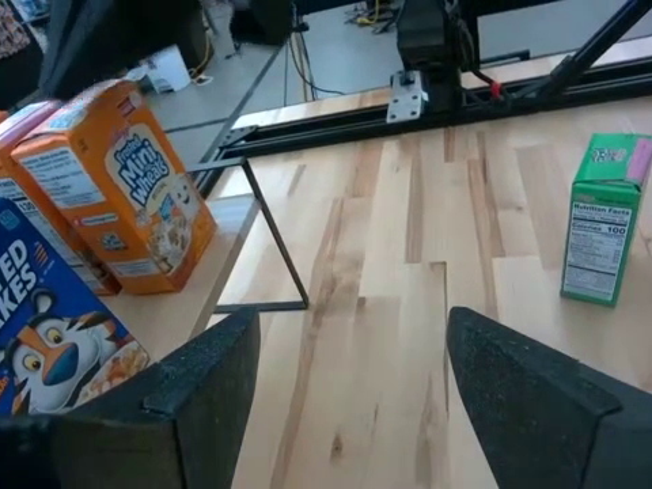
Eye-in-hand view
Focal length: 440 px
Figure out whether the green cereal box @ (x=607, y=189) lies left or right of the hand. right
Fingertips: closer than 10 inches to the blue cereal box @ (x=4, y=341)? yes
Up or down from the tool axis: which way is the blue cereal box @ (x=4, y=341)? down
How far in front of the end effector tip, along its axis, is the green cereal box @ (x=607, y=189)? 19.6 centimeters
